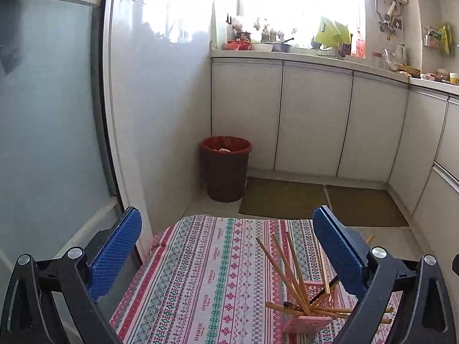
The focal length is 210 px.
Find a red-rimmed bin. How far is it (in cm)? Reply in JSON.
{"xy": [223, 156], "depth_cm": 99.5}
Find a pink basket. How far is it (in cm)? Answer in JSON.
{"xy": [294, 324], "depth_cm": 24.7}
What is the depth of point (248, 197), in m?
1.148
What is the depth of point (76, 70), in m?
0.245
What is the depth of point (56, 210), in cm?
22.8
